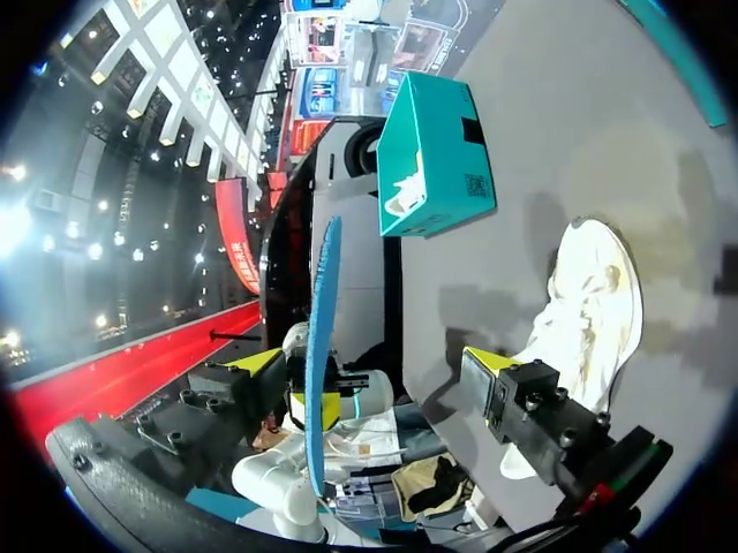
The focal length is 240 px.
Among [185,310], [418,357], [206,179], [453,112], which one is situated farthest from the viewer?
[206,179]

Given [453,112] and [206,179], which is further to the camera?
[206,179]

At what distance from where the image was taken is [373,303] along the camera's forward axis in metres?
2.673

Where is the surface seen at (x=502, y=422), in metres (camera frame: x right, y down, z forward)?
(0.044, 0.054, 0.063)

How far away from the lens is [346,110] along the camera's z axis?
5362 mm

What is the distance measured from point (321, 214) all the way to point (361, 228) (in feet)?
1.554

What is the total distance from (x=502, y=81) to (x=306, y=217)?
8.379 feet

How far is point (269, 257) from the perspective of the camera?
2576 mm

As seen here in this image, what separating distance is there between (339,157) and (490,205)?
8.754ft

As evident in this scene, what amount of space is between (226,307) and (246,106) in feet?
19.595

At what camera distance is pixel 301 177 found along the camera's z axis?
2.624 meters

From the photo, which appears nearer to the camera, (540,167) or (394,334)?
(540,167)

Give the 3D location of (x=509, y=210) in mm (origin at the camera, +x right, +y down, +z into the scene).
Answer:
(224, -91, 355)

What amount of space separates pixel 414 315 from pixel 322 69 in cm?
820.5

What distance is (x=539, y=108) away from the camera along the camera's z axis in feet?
0.783

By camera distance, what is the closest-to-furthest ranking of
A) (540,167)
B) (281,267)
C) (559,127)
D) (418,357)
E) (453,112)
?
(559,127)
(540,167)
(453,112)
(418,357)
(281,267)

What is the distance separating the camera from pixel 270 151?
5930mm

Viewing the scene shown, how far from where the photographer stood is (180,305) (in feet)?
14.625

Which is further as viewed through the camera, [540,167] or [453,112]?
[453,112]

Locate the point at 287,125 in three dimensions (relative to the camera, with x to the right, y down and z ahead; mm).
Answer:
(-2501, -4061, 5932)

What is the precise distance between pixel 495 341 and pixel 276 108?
26.251 feet

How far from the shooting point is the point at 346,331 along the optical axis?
2580 mm

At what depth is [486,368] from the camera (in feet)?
0.276
